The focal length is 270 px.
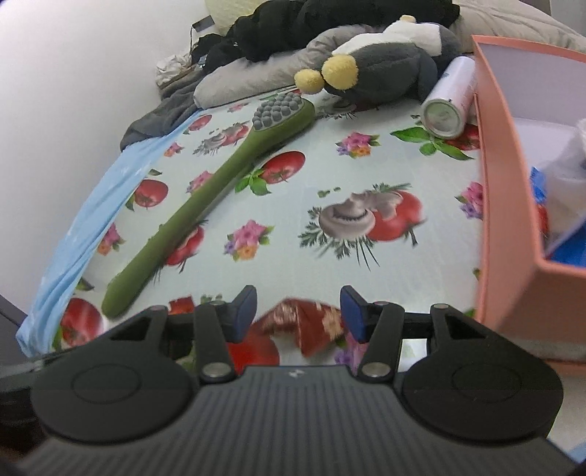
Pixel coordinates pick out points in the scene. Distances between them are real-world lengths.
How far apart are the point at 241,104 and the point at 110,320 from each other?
1.736ft

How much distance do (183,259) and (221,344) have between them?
27.1cm

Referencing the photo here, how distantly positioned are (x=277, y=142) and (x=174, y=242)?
0.209 metres

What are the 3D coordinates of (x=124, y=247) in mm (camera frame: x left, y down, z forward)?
(264, 31, 351)

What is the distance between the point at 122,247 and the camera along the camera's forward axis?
13.71 inches

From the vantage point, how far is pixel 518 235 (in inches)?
3.32

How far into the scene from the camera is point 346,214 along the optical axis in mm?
270

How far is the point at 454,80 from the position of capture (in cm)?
28.2

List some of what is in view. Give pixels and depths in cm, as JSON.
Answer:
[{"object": "dark red patterned packet", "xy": [305, 322], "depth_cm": 17.9}]

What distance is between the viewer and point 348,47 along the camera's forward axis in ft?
1.131

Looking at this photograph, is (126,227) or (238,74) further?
(238,74)

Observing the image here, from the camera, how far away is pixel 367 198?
27.5 centimetres

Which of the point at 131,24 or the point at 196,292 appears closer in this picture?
the point at 196,292

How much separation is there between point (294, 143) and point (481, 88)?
27.4cm

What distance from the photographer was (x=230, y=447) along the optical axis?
0.034 meters

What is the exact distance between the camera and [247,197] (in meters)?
0.349

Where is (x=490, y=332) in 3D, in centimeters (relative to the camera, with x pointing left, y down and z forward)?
(-5.8, 3.2, 6.2)

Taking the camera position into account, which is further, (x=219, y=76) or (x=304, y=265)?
(x=219, y=76)
